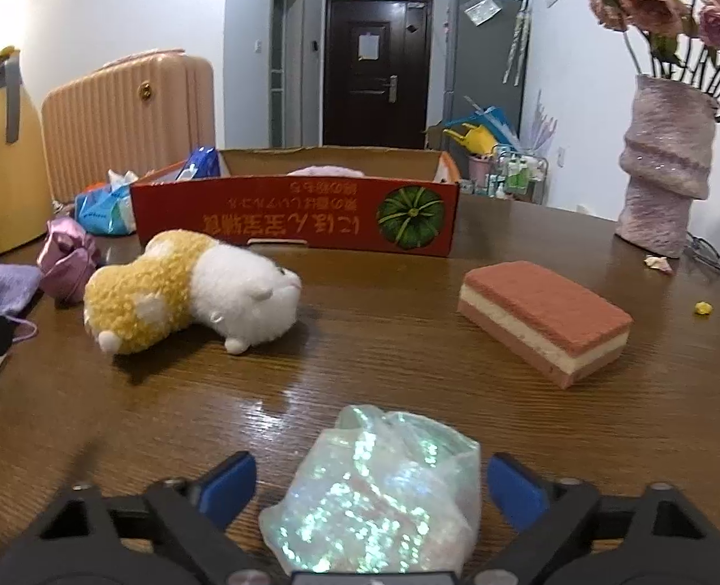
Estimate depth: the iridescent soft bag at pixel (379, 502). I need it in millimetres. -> 91 mm
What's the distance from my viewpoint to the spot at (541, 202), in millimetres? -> 1964 mm
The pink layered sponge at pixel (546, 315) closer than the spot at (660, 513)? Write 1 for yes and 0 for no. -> 0
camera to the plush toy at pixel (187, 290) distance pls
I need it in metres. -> 0.243 m
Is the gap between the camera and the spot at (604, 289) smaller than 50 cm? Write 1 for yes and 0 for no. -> 1
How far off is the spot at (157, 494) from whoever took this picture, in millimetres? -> 74 mm
